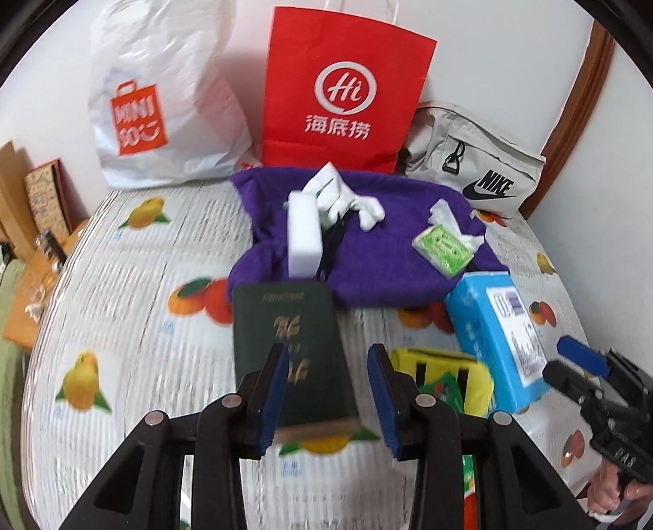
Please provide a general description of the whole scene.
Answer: A table covered with a fruit-patterned cloth holds a purple cloth, a dark green book-like item, a white block and several small packages. Several bags stand along the back of the table against a pale wall. Black gripper jaws with blue pads extend into view from the bottom and the right side.
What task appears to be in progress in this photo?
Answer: The grippers appear to be positioned to handle or tidy the assorted items on the table.
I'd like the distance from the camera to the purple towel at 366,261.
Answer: 12.3 inches
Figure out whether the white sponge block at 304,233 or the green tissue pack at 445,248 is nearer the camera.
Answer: the white sponge block
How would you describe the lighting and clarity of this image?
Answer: The scene is evenly and brightly lit, and most objects appear reasonably clear.
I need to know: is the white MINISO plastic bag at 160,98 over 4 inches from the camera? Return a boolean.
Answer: true
